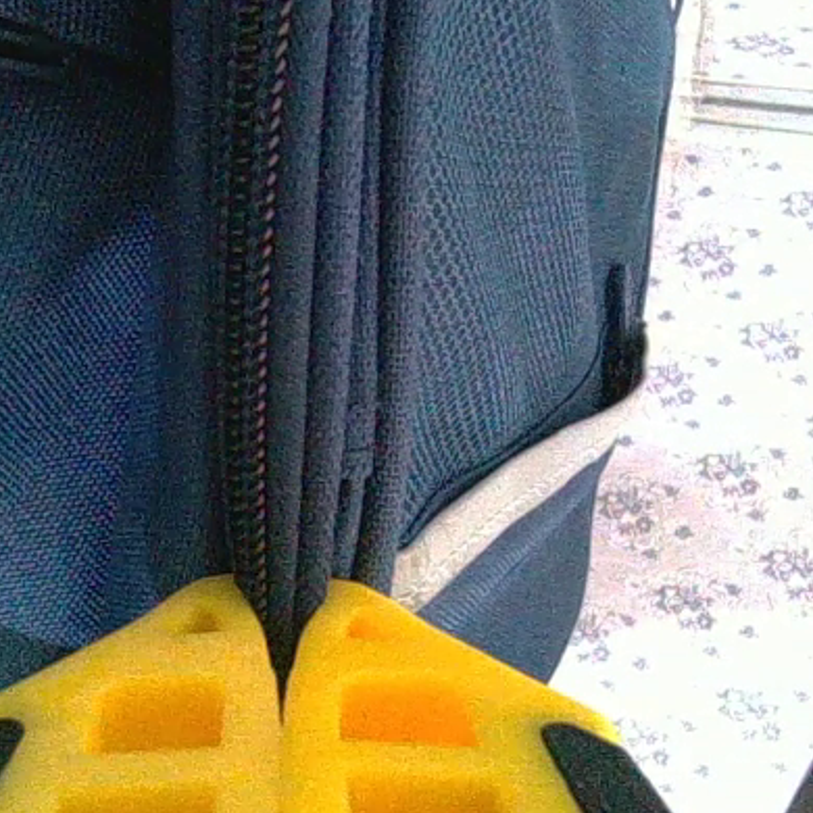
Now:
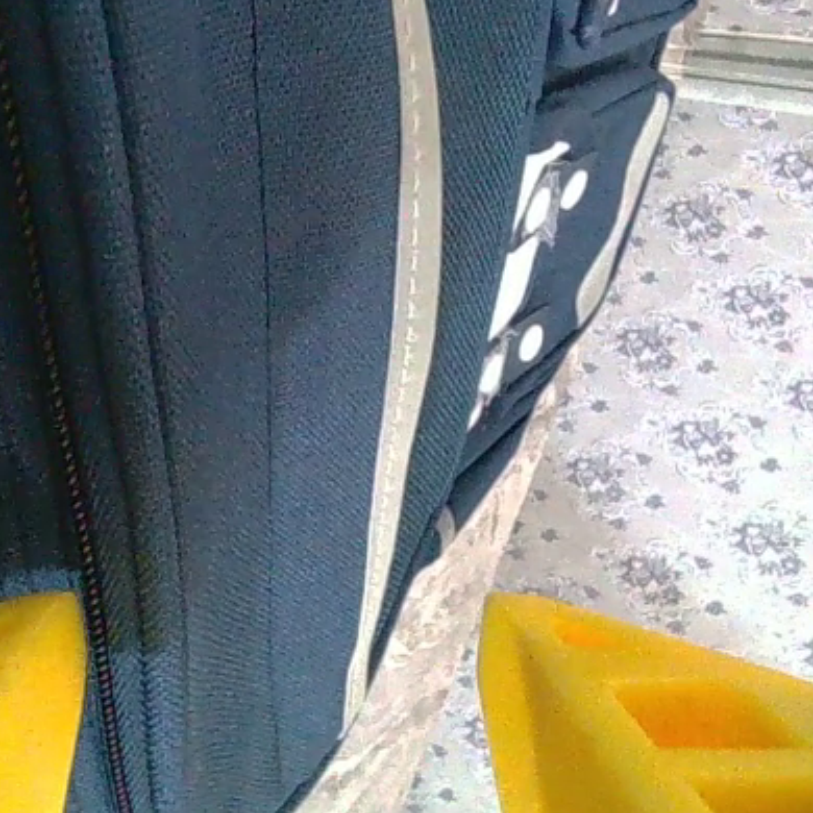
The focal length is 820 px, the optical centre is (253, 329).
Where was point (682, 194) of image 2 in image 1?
[694, 235]
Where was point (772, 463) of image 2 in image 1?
[794, 492]
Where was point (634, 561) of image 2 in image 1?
[667, 590]
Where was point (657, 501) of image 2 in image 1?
[686, 531]
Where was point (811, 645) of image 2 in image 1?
out of view
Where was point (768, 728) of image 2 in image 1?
on the gripper
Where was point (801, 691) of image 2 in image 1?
on the gripper
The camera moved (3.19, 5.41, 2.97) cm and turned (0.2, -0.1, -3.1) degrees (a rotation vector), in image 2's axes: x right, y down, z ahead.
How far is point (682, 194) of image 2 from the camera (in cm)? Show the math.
Match in image 1: (694, 235)
Lens distortion: small
Corrected for the turn = (694, 235) rotated by (-0.2, 0.1, 3.1) degrees = (700, 262)
Shift in y = 262 - 194 = 68 px
Pixels from centre = 262 - 329 = -67 px
Depth = (focal length × move down - pixels from centre × move ahead) / shift = (820 × 5.41 - (-67) × 2.97) / 68 = (4436.2 - (-198.99)) / 68 = 4635.19 / 68 = 68.2 cm
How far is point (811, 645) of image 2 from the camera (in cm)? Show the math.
Match in image 1: out of view, so can't triangulate
Depth ≈ 57.7 cm
